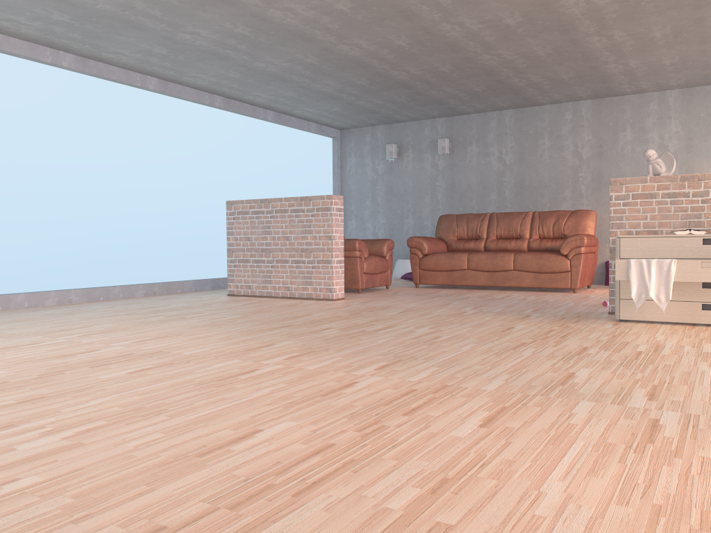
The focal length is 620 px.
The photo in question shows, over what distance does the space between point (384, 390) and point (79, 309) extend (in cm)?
405

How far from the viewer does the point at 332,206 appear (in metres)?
6.10

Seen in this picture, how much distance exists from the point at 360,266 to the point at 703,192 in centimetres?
357

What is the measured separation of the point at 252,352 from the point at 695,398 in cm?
206

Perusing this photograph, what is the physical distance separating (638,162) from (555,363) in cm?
605

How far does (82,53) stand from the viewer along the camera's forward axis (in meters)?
6.06

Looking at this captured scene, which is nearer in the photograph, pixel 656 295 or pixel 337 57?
pixel 656 295

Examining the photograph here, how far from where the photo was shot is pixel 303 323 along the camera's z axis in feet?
14.5

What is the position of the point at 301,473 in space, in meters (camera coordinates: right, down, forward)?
(-0.13, 0.52, 1.54)

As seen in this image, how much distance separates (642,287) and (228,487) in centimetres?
343

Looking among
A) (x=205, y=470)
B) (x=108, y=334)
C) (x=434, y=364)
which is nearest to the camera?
(x=205, y=470)

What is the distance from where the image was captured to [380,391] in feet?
7.84

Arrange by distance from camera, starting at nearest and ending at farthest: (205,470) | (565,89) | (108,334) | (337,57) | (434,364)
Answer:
(205,470) < (434,364) < (108,334) < (337,57) < (565,89)

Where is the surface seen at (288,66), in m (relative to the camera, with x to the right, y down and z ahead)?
(-0.72, -2.14, 6.57)

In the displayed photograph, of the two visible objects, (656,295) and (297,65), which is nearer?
(656,295)

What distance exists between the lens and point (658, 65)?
668cm

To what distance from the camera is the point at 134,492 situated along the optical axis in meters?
1.43

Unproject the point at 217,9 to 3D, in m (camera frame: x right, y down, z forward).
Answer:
(-1.11, -2.07, 4.96)

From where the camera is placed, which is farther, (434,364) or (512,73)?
(512,73)

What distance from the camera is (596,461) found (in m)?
1.60

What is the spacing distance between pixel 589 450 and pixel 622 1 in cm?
438

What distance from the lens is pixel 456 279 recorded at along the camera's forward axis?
749 centimetres

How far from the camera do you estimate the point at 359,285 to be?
700cm
